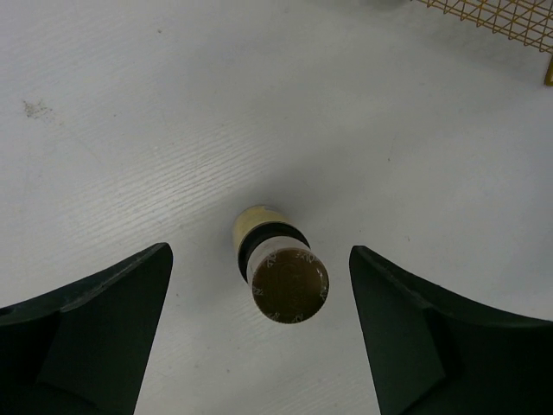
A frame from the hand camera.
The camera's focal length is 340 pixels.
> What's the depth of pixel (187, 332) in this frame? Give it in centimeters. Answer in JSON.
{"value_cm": 26.3}
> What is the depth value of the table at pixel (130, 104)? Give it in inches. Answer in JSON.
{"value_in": 9.7}
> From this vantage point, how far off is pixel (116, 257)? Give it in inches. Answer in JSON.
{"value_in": 10.0}
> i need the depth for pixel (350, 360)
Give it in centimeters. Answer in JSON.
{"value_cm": 28.0}
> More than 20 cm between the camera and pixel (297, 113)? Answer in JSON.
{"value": true}
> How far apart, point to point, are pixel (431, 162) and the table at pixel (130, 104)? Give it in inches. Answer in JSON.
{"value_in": 9.5}
